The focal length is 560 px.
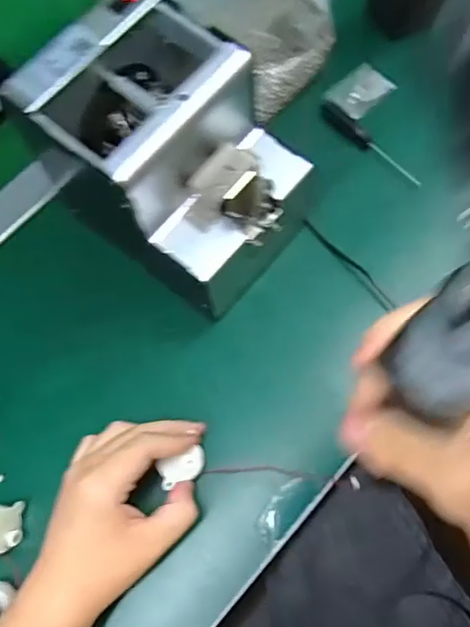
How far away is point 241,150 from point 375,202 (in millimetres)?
154

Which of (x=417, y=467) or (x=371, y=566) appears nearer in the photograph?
(x=417, y=467)

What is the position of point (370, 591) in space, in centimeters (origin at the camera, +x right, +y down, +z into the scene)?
(12.9, 26.5, 50.8)

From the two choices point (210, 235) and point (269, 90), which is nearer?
point (210, 235)

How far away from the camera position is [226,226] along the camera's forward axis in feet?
1.309

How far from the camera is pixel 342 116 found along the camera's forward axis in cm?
50.5

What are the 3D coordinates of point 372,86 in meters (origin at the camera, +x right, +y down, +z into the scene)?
(0.127, -0.209, 0.525)

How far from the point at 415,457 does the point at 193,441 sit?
196 mm

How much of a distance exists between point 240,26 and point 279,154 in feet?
0.448

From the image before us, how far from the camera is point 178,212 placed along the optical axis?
1.319ft

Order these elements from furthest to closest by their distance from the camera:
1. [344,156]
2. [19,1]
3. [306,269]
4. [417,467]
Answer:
[19,1]
[344,156]
[306,269]
[417,467]

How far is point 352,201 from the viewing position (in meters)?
0.506

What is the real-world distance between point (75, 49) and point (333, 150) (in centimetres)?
24.2

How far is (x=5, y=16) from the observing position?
86.1 centimetres

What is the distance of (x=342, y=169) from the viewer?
1.679 ft

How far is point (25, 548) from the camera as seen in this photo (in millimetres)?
407

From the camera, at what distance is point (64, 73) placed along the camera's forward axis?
368 millimetres

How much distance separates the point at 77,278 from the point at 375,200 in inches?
10.85

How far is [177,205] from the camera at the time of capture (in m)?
0.403

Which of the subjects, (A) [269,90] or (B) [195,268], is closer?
(B) [195,268]

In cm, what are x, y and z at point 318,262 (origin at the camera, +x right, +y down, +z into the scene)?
(7.0, -4.2, 46.4)

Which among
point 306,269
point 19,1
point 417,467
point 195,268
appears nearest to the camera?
point 417,467

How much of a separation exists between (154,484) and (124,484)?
42 millimetres
